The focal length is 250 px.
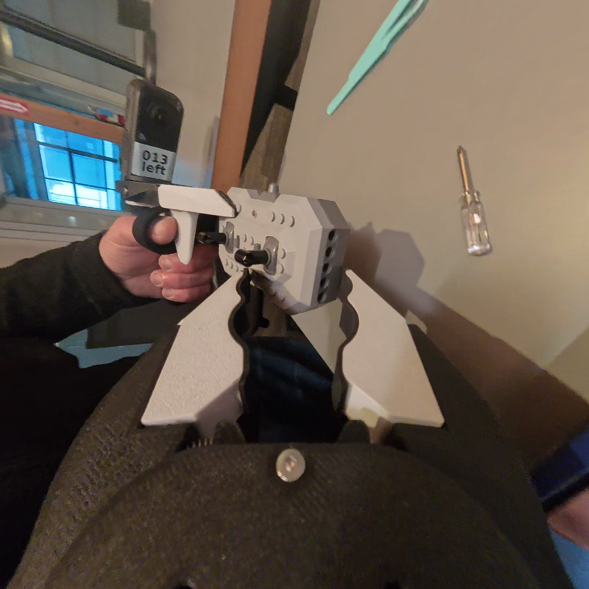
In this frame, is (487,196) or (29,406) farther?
(29,406)

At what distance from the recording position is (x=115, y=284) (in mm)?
274

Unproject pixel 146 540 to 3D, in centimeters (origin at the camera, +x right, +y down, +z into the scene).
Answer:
(-2.4, 4.0, 4.0)

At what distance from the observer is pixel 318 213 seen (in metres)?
0.119

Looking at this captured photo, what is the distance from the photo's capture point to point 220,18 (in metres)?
0.248

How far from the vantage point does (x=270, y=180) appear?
1.093 ft

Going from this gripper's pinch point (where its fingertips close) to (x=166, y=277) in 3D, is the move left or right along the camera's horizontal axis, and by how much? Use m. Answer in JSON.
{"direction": "left", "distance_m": 0.122}

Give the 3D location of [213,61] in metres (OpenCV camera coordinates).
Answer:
(-0.090, -0.257, 0.273)

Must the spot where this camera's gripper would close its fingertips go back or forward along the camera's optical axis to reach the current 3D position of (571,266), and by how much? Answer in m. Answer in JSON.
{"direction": "back", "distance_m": 0.049}

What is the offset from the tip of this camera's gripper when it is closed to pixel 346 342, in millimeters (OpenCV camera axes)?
(18, 32, -63)

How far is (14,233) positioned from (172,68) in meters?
3.660

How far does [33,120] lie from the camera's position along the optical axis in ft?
8.025

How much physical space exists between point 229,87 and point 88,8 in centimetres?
790.4

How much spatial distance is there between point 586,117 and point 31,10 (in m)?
8.064

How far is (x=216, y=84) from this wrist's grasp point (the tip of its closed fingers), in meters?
0.251

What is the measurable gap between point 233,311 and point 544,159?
0.497 feet

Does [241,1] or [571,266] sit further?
[241,1]

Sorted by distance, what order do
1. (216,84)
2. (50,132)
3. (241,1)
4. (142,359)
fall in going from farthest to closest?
(50,132) > (216,84) > (241,1) > (142,359)

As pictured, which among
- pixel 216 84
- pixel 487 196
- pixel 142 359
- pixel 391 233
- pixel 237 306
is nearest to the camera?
pixel 142 359

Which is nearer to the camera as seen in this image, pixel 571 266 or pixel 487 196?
pixel 571 266

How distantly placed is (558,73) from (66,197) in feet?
18.744

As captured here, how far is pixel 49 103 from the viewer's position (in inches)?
176.58

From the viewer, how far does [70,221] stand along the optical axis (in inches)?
138.23

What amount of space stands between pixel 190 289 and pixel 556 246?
0.856 feet

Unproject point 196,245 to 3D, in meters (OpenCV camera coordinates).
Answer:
(-0.095, -0.047, 0.239)

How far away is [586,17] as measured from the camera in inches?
3.90

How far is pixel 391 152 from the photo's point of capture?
0.175 m
